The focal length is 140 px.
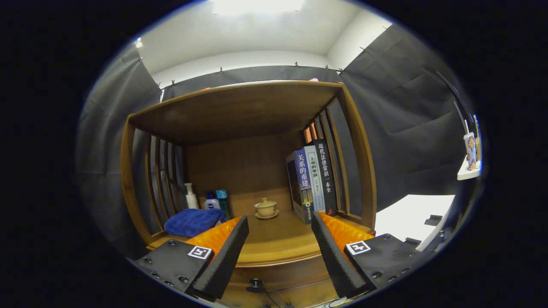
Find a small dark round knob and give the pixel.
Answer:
(256, 283)

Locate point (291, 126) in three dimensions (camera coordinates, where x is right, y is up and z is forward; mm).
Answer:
(53, 147, 533)

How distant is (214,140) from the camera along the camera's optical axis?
1.759 ft

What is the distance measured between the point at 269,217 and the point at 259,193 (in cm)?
13.3

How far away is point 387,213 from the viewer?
1.540ft

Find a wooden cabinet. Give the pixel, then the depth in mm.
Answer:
(253,141), 584 mm

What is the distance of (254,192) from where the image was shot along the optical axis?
1.808 feet

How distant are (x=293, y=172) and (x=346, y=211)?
211 millimetres

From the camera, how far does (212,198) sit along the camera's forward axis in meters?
0.476

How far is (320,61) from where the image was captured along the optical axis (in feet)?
4.109

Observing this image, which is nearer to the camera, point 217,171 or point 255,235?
point 255,235

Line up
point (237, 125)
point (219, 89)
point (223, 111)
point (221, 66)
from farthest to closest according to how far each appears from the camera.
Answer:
point (221, 66), point (237, 125), point (223, 111), point (219, 89)

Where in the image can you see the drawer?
(278, 277)

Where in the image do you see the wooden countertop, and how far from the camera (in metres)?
[274,244], 0.272 metres

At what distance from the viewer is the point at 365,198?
0.243 meters

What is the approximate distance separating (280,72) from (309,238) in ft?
4.796

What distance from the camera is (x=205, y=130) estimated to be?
41.5cm

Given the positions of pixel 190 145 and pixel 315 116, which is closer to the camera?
pixel 315 116

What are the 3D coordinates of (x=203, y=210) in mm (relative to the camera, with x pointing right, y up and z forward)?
(-273, -211, 427)

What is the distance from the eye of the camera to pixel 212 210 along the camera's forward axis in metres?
0.402

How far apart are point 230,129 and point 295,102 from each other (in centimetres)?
25.0
